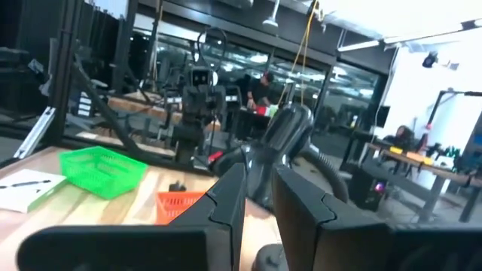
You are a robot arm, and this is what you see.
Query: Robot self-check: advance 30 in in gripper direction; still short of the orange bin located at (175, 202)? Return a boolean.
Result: False
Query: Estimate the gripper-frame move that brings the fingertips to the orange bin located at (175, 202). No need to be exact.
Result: Shift 14 cm to the left, 23 cm down and 30 cm forward.
